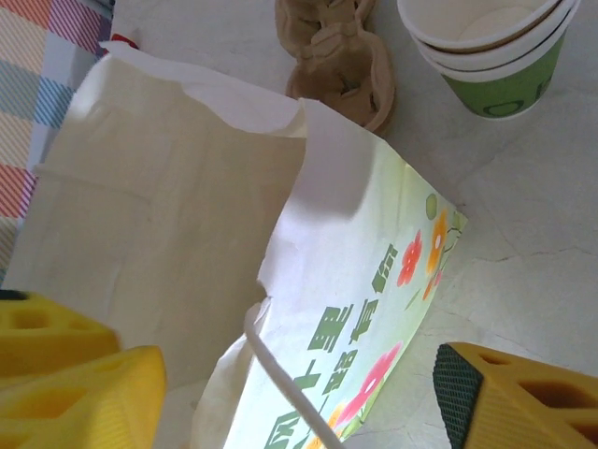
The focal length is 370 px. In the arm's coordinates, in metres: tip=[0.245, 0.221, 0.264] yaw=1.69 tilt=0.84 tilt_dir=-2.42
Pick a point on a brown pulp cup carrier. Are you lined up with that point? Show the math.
Brown pulp cup carrier: pixel (343, 70)
Where the gripper would land if lowered vertically: (463, 319)
Offset right in the picture ≈ -0.077 m
Offset up in the picture ≈ 0.232 m
Picture right, in the arm's axes = (cos(yaw), sin(yaw)) = (cos(1.69), sin(1.69)) = (-0.119, 0.993)
Picture up, in the arm's axes = (-sin(yaw), cos(yaw)) = (-0.993, -0.119)
Move = offset right * picture right + offset up * picture up = -0.077 * (-0.119, 0.993) + 0.232 * (-0.993, -0.119) = (-0.221, -0.104) m
New position = tip + move = (0.245, 0.221) + (-0.221, -0.104) = (0.024, 0.117) m
Distance to move = sqrt((-0.221)^2 + (-0.104)^2) = 0.244 m
Lined up (within 0.02 m)? 0.244 >= 0.02, so no
